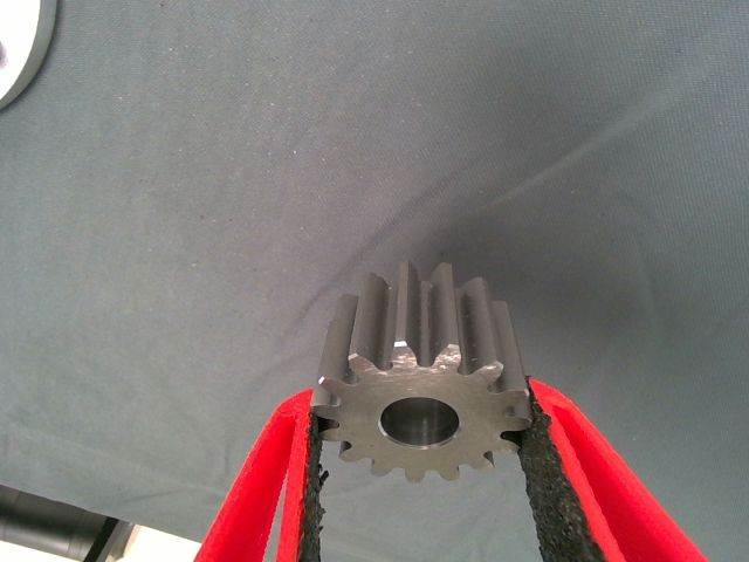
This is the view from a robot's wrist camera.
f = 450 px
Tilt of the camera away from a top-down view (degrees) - 30°
